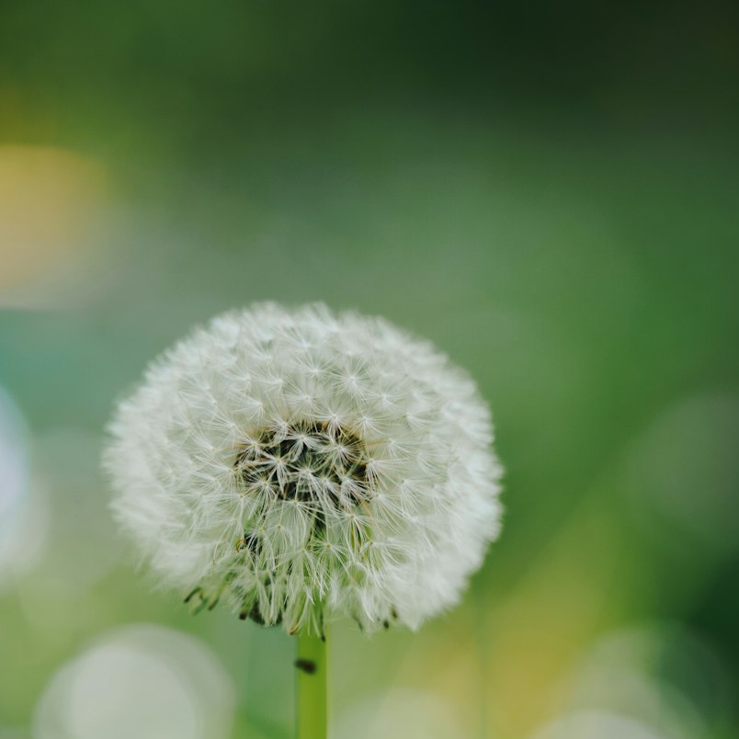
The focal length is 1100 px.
### What depth would a depth sensor at the camera report for the seed head center, in millimetres?
123 millimeters.

### More than 300 millimeters between the camera and the spot at (x=335, y=400)?
No.

### At what distance from the camera does the spot at (x=337, y=560) appear, in millimetres?
121 millimeters.

### Give me the depth of the spot at (x=443, y=481). Use millimetres.
129 millimeters.

### Less than 200 millimeters between the lens and the spot at (x=256, y=441)?
Yes.

### Please compute the straight-line distance between the spot at (x=443, y=481) and the seed head center at (x=307, y=466). Use millimetres.
17 millimeters.

